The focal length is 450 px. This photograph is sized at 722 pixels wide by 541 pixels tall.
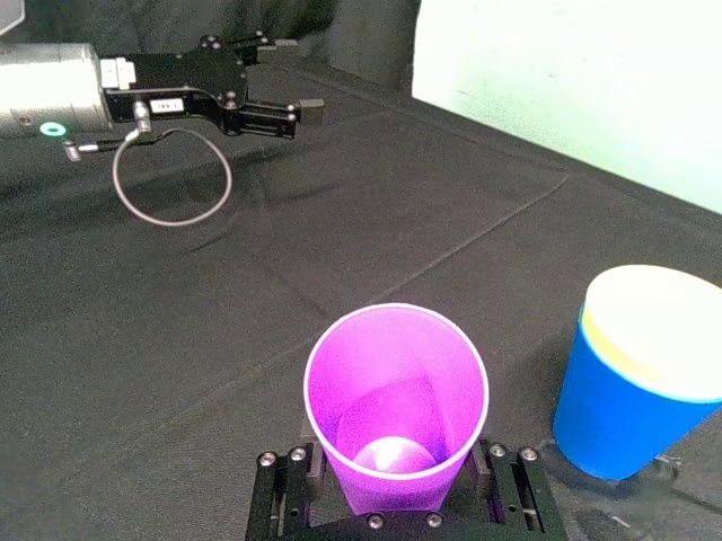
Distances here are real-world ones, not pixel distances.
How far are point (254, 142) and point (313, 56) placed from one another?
417 millimetres

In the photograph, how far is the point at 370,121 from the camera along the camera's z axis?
0.570 meters

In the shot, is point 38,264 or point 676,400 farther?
point 38,264

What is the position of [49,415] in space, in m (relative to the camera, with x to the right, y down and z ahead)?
(-0.180, 0.078, 0.250)

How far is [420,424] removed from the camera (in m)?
0.195

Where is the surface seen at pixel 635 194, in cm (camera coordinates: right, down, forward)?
(26.1, -8.0, 42.6)

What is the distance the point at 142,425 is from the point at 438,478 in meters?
0.181

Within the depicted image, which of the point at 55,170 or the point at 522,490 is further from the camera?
the point at 55,170

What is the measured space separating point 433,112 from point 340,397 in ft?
1.654

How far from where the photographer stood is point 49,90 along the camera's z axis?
28.1 cm

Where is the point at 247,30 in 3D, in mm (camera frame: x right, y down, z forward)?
(-198, -416, 742)

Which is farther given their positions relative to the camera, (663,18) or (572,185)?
(663,18)

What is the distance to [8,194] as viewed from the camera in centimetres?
43.6

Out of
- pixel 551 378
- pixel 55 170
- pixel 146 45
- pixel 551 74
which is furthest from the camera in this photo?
pixel 551 74

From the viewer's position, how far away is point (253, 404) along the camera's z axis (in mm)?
256

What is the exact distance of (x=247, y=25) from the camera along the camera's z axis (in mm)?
737

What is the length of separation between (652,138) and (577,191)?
339mm

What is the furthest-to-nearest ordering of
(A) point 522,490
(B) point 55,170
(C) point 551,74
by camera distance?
(C) point 551,74
(B) point 55,170
(A) point 522,490

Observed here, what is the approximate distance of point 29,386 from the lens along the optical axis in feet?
0.871

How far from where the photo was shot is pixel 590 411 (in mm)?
196

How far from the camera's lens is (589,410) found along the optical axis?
196mm

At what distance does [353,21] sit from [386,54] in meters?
0.089

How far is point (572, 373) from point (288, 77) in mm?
663
